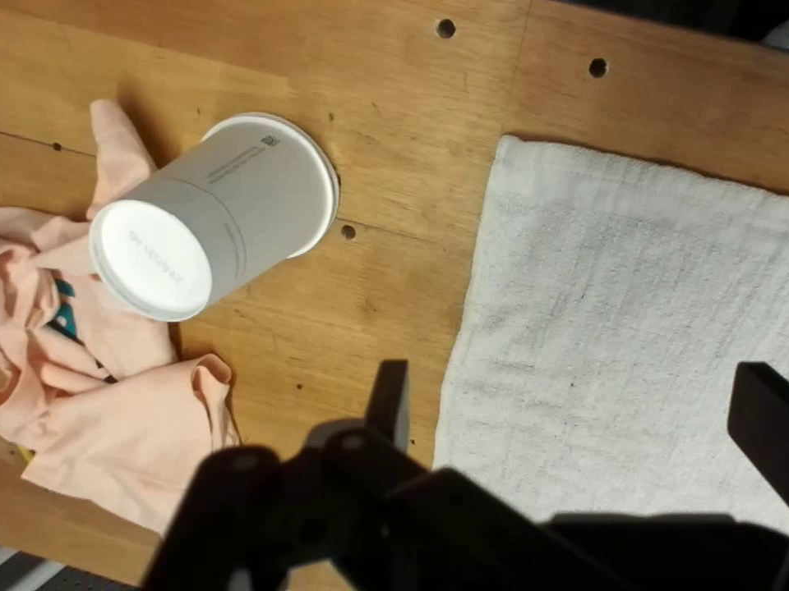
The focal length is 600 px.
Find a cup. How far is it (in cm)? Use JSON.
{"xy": [231, 210], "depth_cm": 29.4}
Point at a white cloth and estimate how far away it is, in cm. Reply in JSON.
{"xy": [662, 273], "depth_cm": 35.1}
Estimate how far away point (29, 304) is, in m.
0.429
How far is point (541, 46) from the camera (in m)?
0.312
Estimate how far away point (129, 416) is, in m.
0.462
